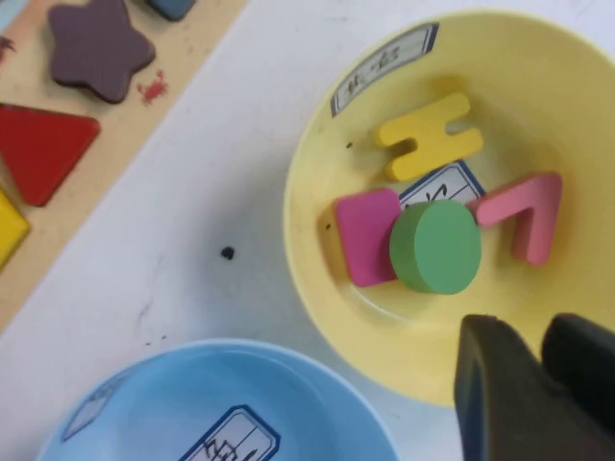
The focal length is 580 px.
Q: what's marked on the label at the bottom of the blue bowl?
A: it has dark handwriting on a white label with a dark border.
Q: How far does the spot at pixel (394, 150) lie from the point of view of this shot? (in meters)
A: around 0.229 m
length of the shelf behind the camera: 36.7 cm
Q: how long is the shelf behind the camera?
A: 36.7 cm
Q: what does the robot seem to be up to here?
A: sorting small shapes into bowls
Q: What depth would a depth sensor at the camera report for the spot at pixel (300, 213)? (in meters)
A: around 0.208 m
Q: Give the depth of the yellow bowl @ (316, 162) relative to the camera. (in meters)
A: around 0.213 m
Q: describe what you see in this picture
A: a yellow bowl holding a few colorful blocks sits on a white surface near a blue bowl and a wooden board with shapes on it, with a dark gripper at the lower right.
